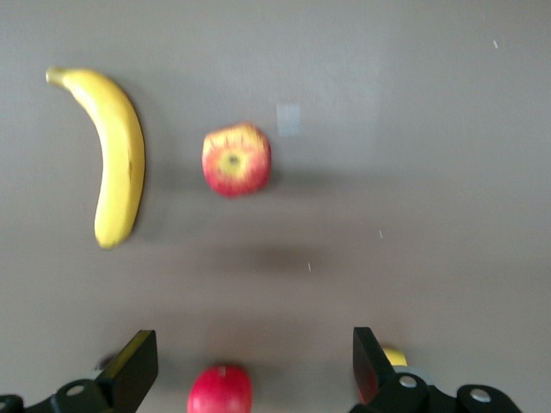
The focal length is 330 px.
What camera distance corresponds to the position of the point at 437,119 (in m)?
0.34

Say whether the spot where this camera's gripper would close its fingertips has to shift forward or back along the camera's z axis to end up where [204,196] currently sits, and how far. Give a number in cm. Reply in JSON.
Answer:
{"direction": "forward", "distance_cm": 20.7}

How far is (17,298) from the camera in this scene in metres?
0.41

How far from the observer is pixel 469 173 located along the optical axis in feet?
1.17

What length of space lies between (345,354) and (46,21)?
493 millimetres

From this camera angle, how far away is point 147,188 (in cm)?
37.1

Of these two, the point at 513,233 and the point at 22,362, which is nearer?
the point at 513,233

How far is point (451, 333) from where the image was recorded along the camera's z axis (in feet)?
1.31

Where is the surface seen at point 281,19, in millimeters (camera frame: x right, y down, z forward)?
(4, -188, 326)

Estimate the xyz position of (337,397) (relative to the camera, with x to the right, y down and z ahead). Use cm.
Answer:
(7.6, 24.3, 42.9)

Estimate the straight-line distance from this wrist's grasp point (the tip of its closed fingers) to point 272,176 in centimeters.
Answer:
22.2

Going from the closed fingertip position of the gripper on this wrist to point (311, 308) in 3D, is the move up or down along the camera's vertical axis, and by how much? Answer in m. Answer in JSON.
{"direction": "down", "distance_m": 0.055}

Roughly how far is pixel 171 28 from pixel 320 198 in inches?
9.08

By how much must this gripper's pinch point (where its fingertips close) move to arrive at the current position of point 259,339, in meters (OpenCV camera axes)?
(-0.013, 0.097, 0.247)

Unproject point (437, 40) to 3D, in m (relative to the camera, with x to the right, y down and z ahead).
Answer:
(0.157, -0.168, 0.325)

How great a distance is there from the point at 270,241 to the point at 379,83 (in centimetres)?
20.3

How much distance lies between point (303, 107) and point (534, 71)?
0.759 ft

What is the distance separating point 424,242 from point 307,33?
25.5 centimetres

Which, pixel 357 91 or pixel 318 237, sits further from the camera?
pixel 318 237

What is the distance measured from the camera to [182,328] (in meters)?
0.41

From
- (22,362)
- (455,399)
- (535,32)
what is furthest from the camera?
(22,362)

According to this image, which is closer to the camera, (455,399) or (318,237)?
(455,399)

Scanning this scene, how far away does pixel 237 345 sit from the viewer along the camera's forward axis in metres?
0.41

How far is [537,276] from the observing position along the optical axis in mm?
380

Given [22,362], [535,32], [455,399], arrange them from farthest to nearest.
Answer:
1. [22,362]
2. [535,32]
3. [455,399]

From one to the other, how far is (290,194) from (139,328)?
253mm

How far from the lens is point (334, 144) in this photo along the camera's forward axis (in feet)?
1.16
